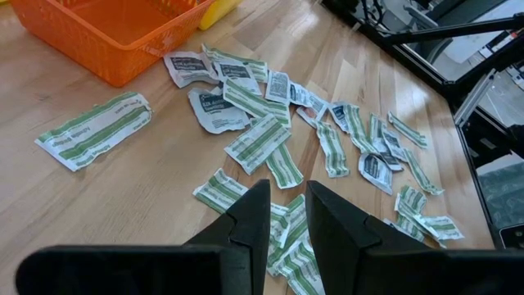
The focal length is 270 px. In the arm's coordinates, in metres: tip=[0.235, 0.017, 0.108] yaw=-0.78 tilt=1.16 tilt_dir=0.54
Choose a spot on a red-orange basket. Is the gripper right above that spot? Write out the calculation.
Red-orange basket: pixel (139, 28)
Going straight down, the gripper lands at: (202, 272)
Gap right in the picture ≈ -0.112 m
Gap up in the picture ≈ 0.223 m
Picture right, in the arm's axes = (cos(yaw), sin(yaw)) = (cos(-0.78), sin(-0.78)) = (0.711, -0.703)
Picture up, in the arm's axes = (-sin(yaw), cos(yaw)) = (0.703, 0.711)
Move = gap right · picture right + gap up · picture up = -0.112 · (0.711, -0.703) + 0.223 · (0.703, 0.711) = (0.077, 0.237) m
Goal = tip + move = (0.235, 0.017) + (0.077, 0.237) = (0.312, 0.254) m
Distance to move = √(0.077² + 0.237²) = 0.249 m
Lined up (within 0.02 m)? 0.249 ≥ 0.02, so no
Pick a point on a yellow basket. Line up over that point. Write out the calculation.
Yellow basket: pixel (217, 13)
Going straight down, the gripper lands at: (202, 272)
Gap right in the picture ≈ -0.043 m, ignoring height (the point only appears right of the landing spot because of the viewpoint)
Gap up in the picture ≈ 0.292 m
Picture right, in the arm's axes = (cos(yaw), sin(yaw)) = (cos(-0.78), sin(-0.78)) = (0.711, -0.703)
Picture up, in the arm's axes = (-sin(yaw), cos(yaw)) = (0.703, 0.711)
Move = gap right · picture right + gap up · picture up = -0.043 · (0.711, -0.703) + 0.292 · (0.703, 0.711) = (0.175, 0.238) m
Goal = tip + move = (0.235, 0.017) + (0.175, 0.238) = (0.410, 0.255) m
Distance to move = √(0.175² + 0.238²) = 0.295 m
Lined up before moving (within 0.02 m)? 0.295 ≥ 0.02, so no
